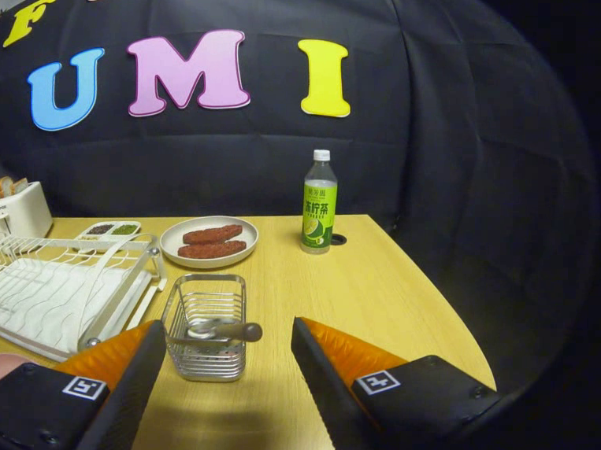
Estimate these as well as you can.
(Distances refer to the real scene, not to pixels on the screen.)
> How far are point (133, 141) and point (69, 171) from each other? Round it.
0.26 m
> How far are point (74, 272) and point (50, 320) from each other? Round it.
0.15 m
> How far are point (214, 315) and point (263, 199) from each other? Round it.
0.53 m
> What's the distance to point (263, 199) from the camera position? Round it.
0.77 m
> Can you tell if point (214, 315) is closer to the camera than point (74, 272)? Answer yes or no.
yes
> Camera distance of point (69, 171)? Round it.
0.55 m
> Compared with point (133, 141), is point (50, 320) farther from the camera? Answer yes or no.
no
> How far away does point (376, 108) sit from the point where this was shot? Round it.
0.75 m
